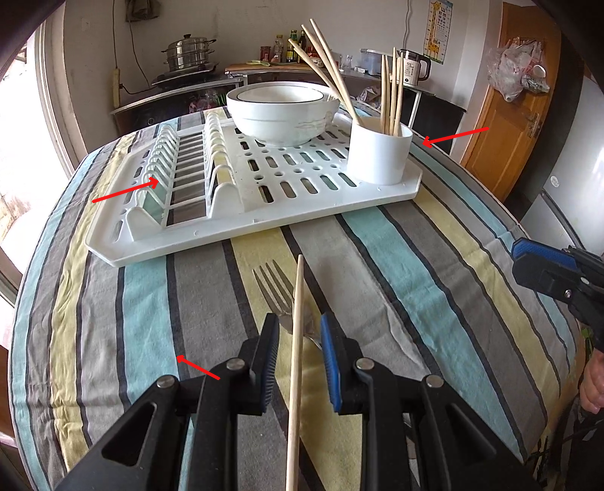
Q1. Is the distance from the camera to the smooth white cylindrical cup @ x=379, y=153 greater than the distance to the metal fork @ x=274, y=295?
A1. Yes

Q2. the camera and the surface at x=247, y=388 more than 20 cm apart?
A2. No

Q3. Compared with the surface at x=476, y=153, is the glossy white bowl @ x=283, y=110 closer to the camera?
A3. Yes

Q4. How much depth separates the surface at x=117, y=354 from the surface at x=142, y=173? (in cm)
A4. 13.0 cm

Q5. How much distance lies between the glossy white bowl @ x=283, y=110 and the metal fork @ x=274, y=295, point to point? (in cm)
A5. 19.7 cm

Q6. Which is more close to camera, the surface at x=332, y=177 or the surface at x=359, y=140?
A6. The surface at x=359, y=140

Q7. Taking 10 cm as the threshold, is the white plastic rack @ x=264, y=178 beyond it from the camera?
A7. Yes

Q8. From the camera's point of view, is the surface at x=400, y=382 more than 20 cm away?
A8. No

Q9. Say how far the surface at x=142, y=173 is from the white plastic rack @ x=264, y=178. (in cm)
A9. 18.0 cm

